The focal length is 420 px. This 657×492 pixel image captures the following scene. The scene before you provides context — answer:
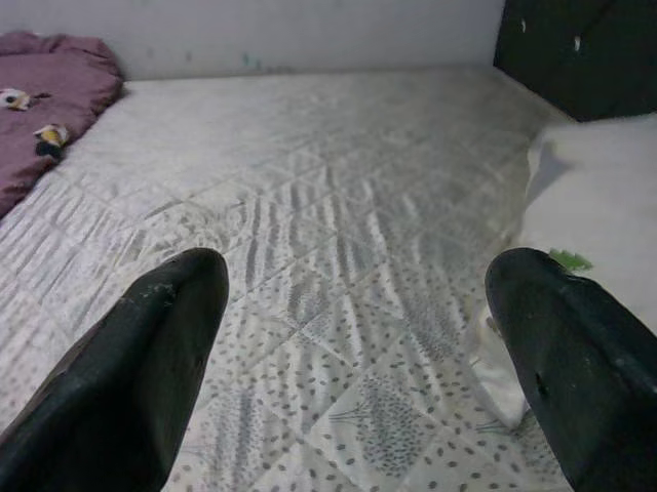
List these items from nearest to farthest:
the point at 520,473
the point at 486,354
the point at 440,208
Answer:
the point at 520,473, the point at 486,354, the point at 440,208

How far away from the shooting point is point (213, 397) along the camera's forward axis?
0.441 meters

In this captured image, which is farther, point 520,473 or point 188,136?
point 188,136

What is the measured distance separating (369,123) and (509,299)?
991 millimetres

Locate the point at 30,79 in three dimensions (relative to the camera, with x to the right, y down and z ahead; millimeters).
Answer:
(-824, -456, 1137)

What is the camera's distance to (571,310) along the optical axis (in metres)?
0.071

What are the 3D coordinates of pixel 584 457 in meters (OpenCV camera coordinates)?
(0.041, 0.035, 0.068)

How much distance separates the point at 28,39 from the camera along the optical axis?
122.1 centimetres

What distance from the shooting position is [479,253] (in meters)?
0.628

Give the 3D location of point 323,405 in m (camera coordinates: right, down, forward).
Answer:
(-0.008, 0.166, 0.432)

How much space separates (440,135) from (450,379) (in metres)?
0.659

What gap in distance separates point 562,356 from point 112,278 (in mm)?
632

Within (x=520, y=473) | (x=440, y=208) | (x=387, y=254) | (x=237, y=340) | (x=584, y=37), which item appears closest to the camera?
(x=520, y=473)

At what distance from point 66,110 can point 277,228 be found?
749 millimetres

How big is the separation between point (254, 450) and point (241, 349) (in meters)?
0.123

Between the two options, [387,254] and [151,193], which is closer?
[387,254]

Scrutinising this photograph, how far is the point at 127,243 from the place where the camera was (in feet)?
2.159

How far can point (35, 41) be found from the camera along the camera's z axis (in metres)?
1.222

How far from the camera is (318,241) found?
0.653 m

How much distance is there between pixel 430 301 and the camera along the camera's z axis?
547 mm

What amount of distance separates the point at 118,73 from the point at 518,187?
121.6 centimetres

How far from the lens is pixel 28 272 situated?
0.610m

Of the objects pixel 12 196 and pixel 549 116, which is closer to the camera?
pixel 12 196
